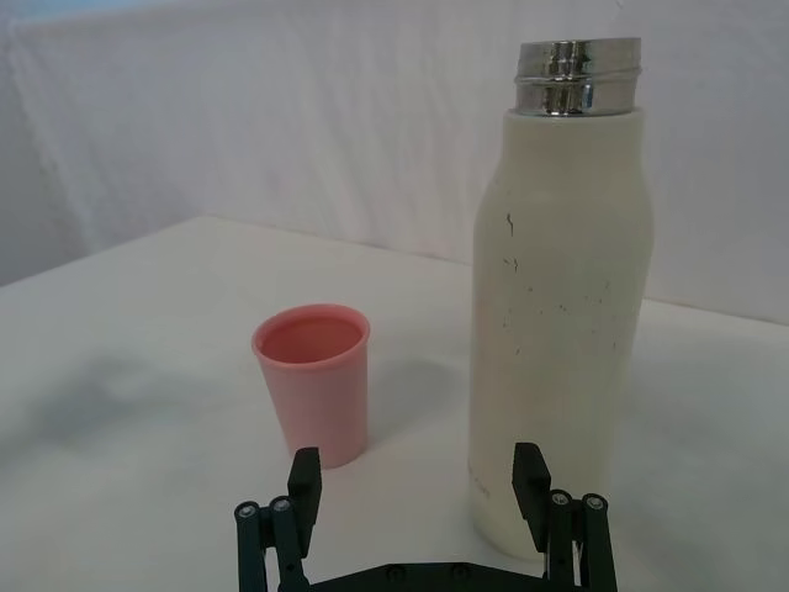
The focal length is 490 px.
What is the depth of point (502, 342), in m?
0.200
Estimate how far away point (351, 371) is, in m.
0.267
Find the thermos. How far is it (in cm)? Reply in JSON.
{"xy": [560, 308], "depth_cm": 18.1}
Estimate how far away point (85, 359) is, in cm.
42.3
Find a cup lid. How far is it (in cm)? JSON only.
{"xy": [316, 382], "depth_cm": 25.7}
